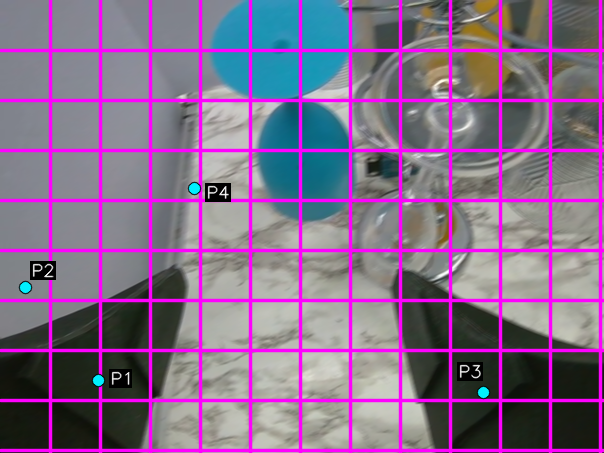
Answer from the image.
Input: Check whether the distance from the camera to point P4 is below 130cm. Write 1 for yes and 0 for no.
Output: 1
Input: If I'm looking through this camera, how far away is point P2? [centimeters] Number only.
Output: 34.3
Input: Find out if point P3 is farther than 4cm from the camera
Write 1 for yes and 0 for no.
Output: 1
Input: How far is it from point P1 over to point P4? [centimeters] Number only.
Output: 54.1
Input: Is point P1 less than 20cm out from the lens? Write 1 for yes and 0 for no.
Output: 1
